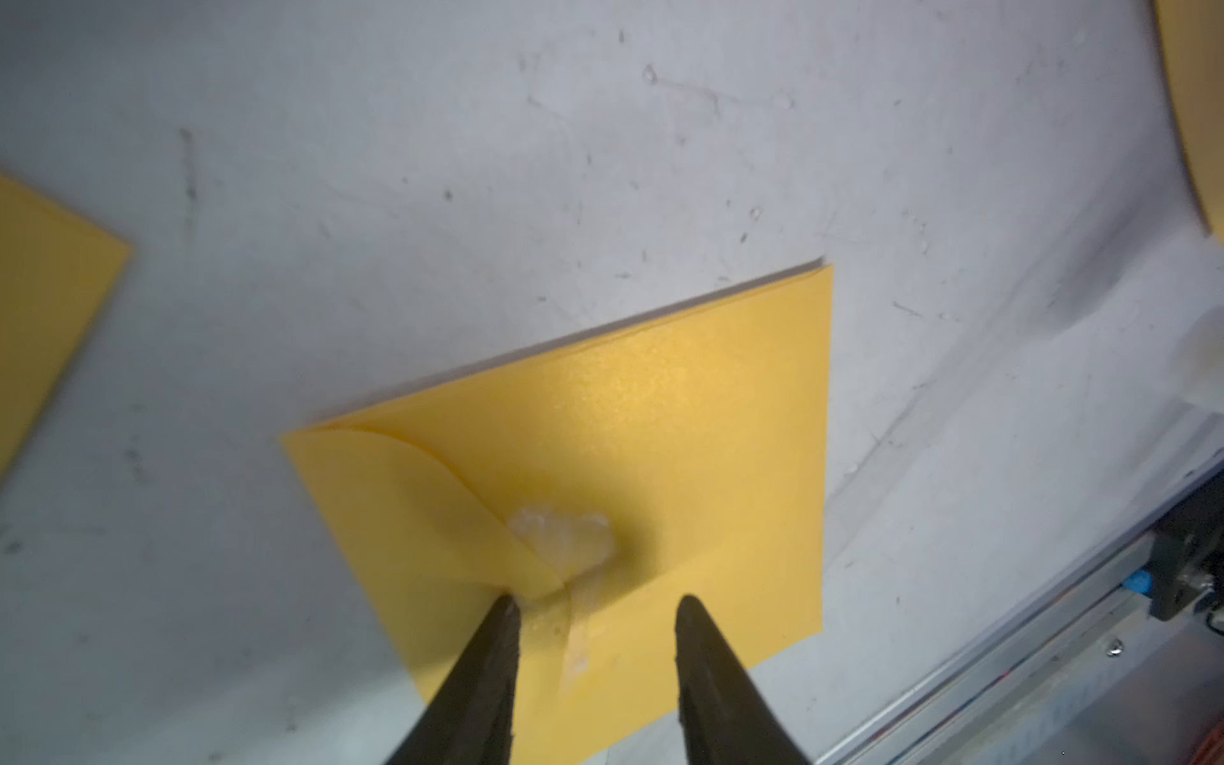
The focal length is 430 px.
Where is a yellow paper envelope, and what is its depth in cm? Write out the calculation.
Location: (661, 463)
Endpoints: (378, 615), (824, 476)
Span in pixels = sqrt((824 - 378)^2 + (615 - 476)^2) = 467 px
True span ≈ 11.1 cm
Distance = focal length * true span / span in pixels = 430 * 11.1 / 467 = 10.2 cm
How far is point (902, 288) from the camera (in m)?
0.104
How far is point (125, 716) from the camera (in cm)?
7.7
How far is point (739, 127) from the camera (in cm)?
7.9
